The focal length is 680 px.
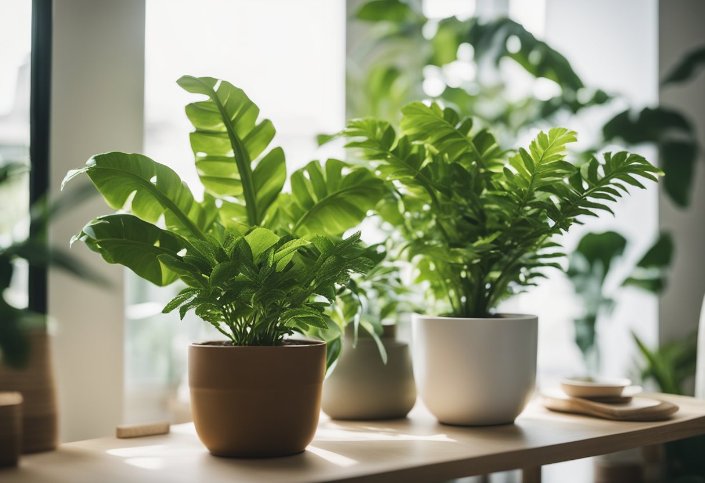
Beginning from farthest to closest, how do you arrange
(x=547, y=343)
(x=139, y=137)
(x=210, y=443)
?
(x=547, y=343), (x=139, y=137), (x=210, y=443)

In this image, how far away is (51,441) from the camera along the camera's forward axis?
0.94 metres

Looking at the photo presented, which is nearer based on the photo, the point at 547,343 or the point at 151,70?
the point at 151,70

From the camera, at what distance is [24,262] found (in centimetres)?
121

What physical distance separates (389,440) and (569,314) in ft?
5.23

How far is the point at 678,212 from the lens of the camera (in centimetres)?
224

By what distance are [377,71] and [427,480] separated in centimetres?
126

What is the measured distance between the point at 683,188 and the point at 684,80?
0.33 m

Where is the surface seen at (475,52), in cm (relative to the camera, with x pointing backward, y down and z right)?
(-190, -52, 34)

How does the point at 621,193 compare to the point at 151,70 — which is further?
the point at 621,193

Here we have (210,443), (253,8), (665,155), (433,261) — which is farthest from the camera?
(665,155)

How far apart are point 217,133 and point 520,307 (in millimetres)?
1618

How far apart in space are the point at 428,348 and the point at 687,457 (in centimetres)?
135

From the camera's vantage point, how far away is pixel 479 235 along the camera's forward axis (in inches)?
43.8

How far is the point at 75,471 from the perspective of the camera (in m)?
0.83

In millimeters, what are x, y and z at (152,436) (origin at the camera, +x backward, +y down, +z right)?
(-1060, 302, -311)

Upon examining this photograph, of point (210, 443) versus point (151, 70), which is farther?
point (151, 70)

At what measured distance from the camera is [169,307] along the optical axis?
848 mm

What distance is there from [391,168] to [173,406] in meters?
0.84

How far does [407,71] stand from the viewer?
1944 millimetres

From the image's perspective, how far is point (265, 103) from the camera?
1.73m

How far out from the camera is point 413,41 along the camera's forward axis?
1934 millimetres

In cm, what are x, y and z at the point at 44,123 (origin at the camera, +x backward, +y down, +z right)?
(-127, -22, -57)
